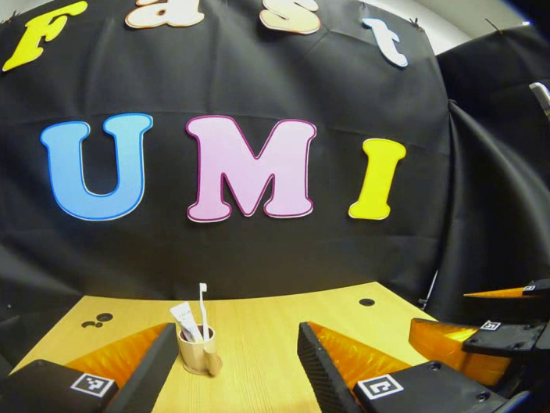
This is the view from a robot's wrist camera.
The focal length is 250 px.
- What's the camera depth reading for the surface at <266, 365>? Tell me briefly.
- About 439 millimetres from the camera.
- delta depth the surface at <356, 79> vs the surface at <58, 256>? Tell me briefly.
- My estimate is 146 millimetres.
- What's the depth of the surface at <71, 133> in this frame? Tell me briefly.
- Around 479 millimetres.
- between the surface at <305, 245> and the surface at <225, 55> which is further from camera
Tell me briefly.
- The surface at <305, 245>, I'd say.
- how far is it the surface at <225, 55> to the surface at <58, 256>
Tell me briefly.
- My estimate is 833 millimetres.
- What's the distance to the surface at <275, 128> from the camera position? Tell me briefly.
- 648 millimetres from the camera.
